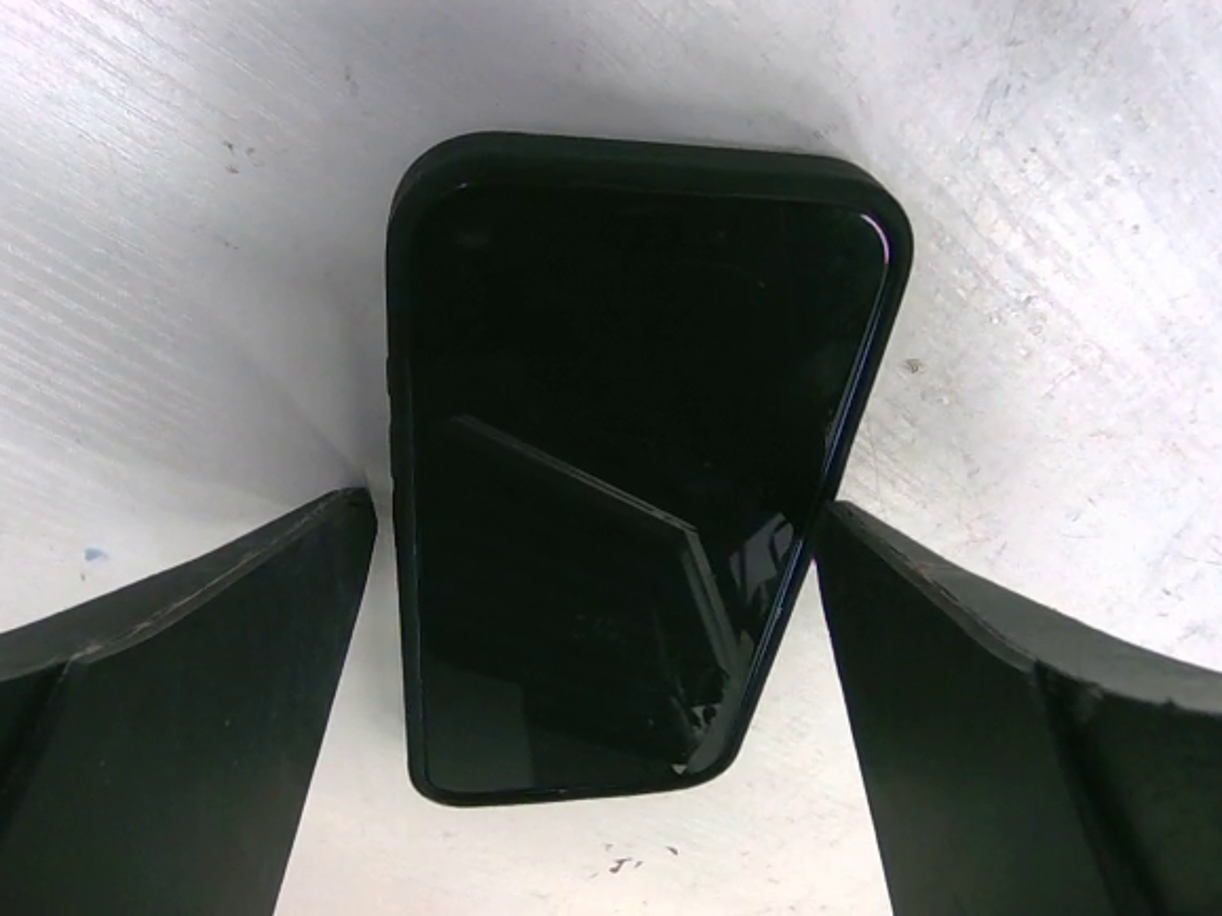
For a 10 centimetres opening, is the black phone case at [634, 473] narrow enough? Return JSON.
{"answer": true}
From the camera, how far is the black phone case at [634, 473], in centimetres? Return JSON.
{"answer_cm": 13.9}
